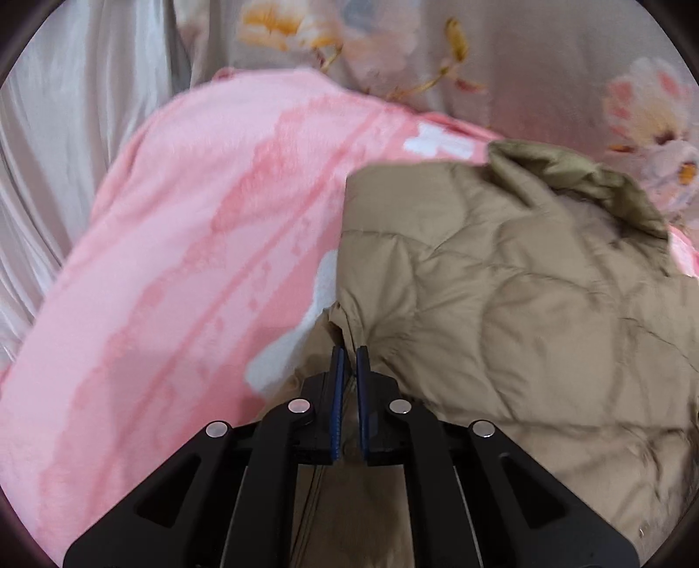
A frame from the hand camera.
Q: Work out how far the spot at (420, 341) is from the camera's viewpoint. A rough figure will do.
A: around 0.12 m
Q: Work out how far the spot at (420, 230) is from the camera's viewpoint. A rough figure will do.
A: around 0.16 m
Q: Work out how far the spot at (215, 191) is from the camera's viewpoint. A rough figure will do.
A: around 0.22 m
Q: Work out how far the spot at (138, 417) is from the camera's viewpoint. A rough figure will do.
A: around 0.11 m
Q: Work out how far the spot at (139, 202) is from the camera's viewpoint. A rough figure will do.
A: around 0.22 m
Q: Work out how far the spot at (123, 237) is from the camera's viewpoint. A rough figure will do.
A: around 0.20 m
